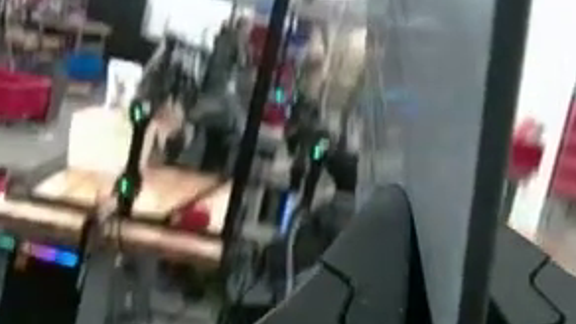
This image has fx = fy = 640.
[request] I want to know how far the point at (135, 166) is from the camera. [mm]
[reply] It's 2434mm away.
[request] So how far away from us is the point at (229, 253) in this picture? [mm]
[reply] It's 2203mm away.
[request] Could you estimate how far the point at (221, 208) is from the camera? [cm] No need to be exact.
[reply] About 242cm.
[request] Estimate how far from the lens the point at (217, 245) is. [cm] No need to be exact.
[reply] Estimated at 220cm.
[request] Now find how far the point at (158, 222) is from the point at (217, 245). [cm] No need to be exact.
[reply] roughly 22cm
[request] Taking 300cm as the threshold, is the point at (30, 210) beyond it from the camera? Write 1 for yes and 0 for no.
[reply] 0
